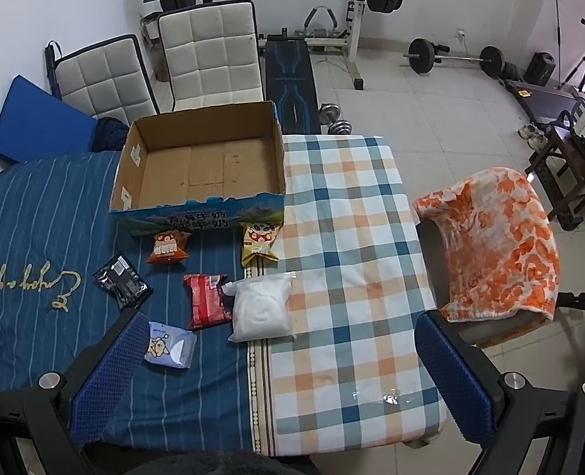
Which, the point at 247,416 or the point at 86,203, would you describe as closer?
the point at 247,416

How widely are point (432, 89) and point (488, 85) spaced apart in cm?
70.0

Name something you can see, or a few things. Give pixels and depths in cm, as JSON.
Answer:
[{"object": "empty cardboard box", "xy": [202, 162], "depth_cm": 69.5}, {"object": "yellow packet", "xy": [259, 243], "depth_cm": 57.7}, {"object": "orange packet", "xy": [169, 247], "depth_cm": 55.5}, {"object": "black packet", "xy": [122, 281], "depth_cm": 55.2}, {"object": "white bag", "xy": [262, 306], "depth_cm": 50.2}, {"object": "light blue packet", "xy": [170, 343], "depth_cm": 48.5}]

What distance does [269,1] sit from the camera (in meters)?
1.729

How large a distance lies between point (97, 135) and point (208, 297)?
3.034 ft

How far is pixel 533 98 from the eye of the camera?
6.446ft

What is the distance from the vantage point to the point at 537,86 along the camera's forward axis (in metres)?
2.078

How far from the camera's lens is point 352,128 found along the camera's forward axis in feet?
5.711

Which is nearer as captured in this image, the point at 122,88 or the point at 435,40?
the point at 122,88

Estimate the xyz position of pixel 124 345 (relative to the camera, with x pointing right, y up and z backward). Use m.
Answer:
(-0.057, -0.038, -0.095)

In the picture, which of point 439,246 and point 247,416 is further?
point 439,246

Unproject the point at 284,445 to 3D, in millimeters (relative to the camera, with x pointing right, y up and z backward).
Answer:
(-10, -343, -442)

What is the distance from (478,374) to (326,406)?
470 mm

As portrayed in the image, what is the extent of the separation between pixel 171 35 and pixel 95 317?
105.9 cm

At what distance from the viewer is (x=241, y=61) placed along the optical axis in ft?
3.781

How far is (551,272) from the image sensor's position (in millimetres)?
465

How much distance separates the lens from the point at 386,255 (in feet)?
1.956

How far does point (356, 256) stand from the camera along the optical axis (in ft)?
1.956
